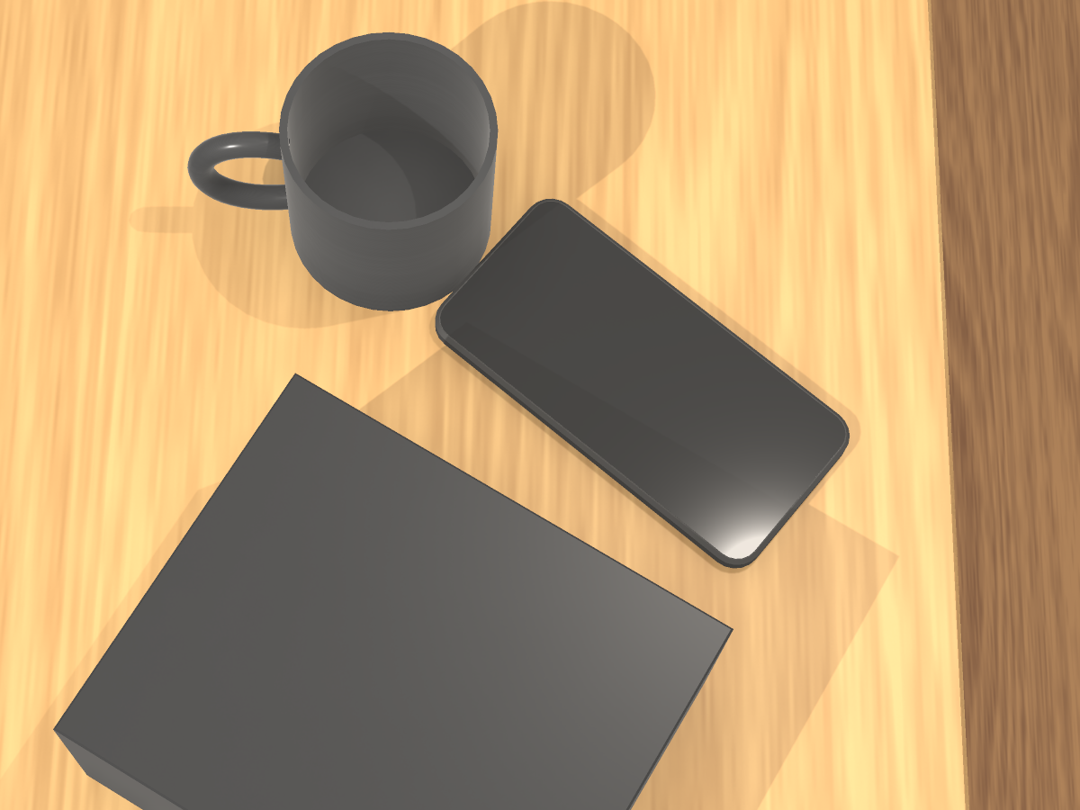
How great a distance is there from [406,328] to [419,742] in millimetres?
201

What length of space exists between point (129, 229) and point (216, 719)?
0.780ft

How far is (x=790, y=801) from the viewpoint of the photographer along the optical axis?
0.859m

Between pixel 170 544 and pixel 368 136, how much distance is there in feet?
0.609

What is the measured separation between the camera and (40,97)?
939mm

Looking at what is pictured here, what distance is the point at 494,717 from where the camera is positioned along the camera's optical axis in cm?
77.7

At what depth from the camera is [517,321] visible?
0.908 meters

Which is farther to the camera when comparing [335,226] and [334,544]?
[335,226]

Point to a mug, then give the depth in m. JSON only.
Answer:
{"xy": [375, 163], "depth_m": 0.933}

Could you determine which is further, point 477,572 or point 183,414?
point 183,414

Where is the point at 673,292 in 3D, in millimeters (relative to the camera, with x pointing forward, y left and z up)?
(916, -53, 44)

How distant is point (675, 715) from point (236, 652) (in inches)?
5.90

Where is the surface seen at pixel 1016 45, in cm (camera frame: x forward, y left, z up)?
(201.7, -41.6, 31.4)

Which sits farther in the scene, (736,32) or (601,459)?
(736,32)

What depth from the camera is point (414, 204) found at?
92.7cm

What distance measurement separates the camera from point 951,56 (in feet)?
6.595

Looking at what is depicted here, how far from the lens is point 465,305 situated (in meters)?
0.910

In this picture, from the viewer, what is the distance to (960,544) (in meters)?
1.863
